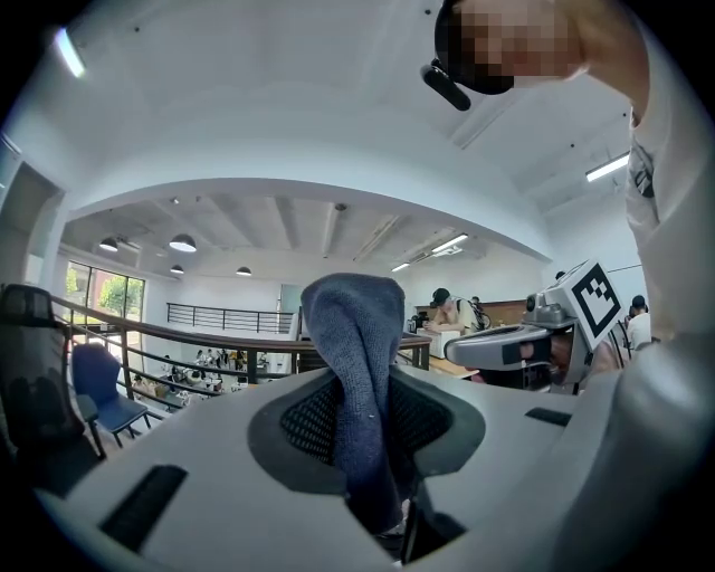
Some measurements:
which is nearer, pixel column 484, row 315 or the cloth
(Use 'missing' if it's out of view.)

The cloth.

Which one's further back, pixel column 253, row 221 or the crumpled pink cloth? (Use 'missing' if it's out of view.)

missing

